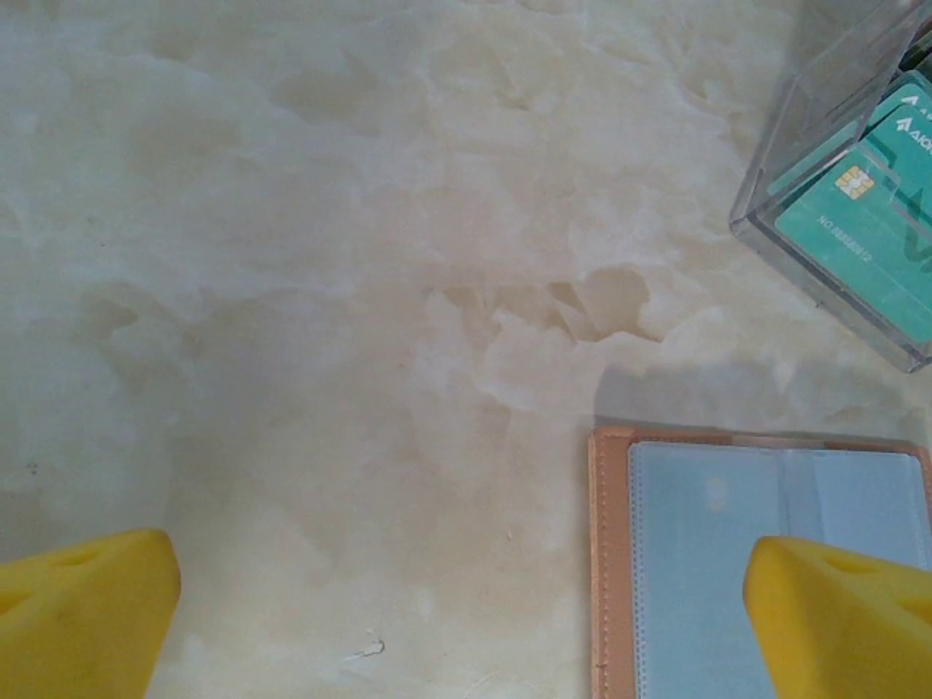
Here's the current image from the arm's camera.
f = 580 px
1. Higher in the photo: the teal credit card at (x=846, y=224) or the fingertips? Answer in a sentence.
In the photo, the teal credit card at (x=846, y=224) appears higher than the fingertips.
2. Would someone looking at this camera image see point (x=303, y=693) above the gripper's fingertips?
No.
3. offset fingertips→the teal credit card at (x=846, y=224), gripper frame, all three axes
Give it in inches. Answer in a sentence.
In the tool frame, the teal credit card at (x=846, y=224) is offset from the fingertips by 5.7 inches to the right, 0.9 inches up and 5.7 inches forward.
